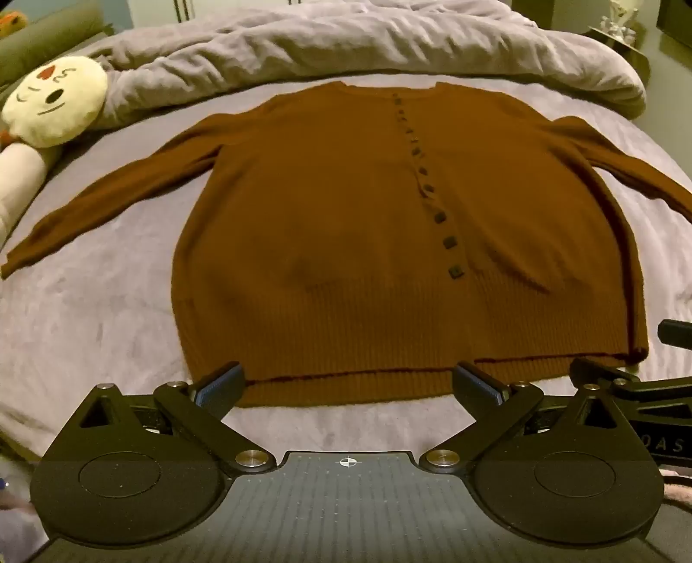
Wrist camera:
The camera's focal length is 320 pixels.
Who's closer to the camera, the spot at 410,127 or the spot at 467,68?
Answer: the spot at 410,127
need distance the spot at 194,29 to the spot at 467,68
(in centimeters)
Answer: roughly 72.2 cm
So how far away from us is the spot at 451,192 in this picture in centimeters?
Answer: roughly 28.3 cm
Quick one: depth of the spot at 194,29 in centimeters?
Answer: roughly 60.1 cm
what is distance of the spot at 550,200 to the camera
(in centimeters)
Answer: roughly 27.7 cm
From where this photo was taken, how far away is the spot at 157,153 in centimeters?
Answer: roughly 39.5 cm
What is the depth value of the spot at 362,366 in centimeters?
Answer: roughly 20.7 cm
